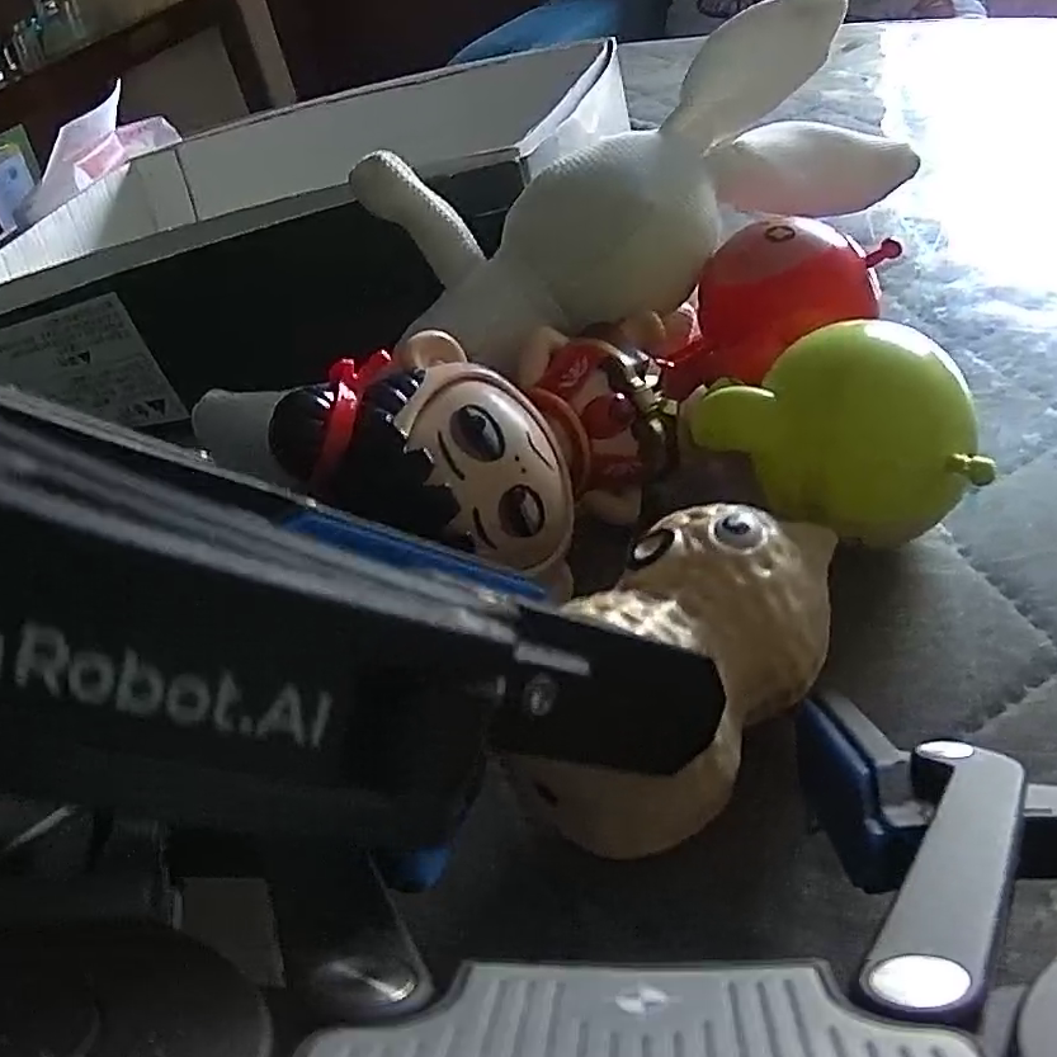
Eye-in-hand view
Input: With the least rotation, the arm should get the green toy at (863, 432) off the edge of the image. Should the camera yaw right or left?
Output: left
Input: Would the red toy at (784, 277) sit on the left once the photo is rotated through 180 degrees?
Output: yes
